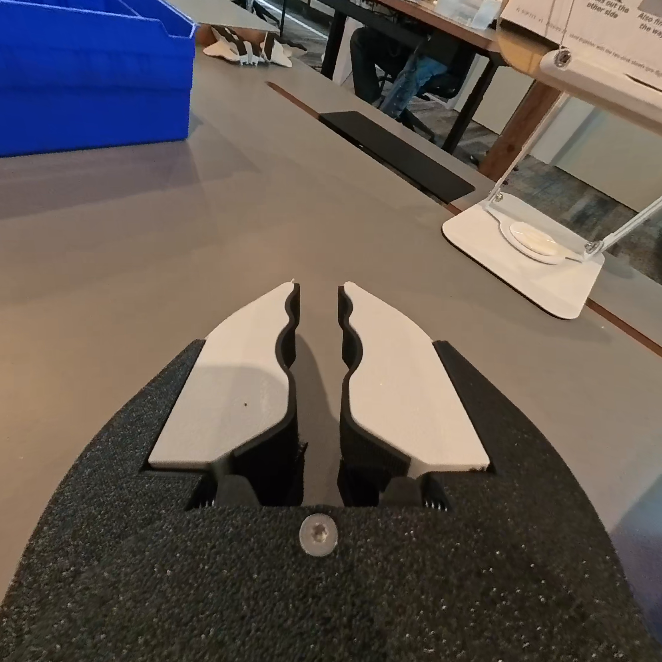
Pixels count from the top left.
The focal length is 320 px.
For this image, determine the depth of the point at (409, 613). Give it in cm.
4.4
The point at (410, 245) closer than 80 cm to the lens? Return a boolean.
True
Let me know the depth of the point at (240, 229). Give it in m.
0.278
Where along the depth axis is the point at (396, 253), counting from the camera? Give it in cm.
32.3
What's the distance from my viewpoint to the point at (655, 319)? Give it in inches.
15.4
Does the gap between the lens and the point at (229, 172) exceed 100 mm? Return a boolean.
True
